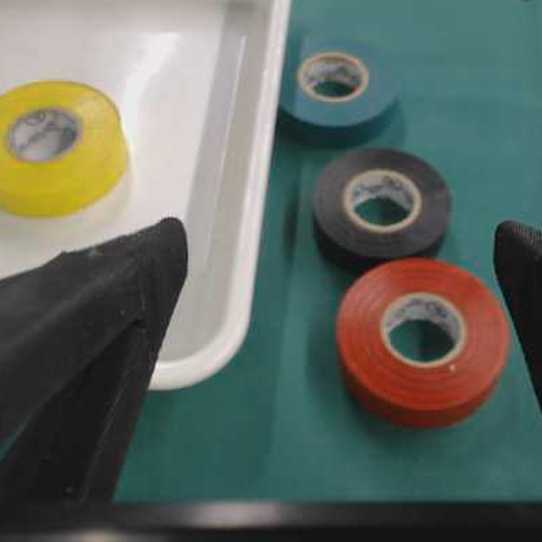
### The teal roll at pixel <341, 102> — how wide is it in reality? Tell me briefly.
To grasp the teal roll at pixel <341, 102>, the gripper must open about 5.5 centimeters.

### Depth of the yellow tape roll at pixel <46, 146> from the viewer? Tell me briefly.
The yellow tape roll at pixel <46, 146> lies at roughly 44.5 centimeters from the camera.

